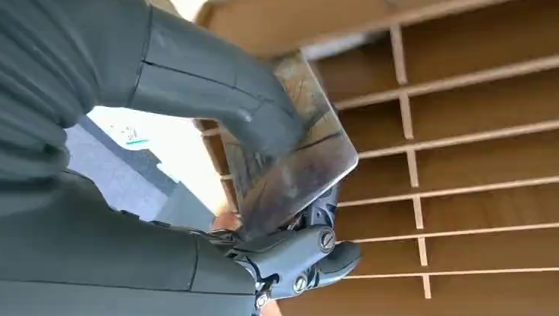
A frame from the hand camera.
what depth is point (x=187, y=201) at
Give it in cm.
approximately 140.9 centimeters
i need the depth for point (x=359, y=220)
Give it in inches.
approximately 7.7 inches
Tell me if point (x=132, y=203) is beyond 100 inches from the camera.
no
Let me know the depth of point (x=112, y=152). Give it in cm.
approximately 162.4 centimeters
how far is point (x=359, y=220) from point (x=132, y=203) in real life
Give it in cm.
approximately 206.4 centimeters
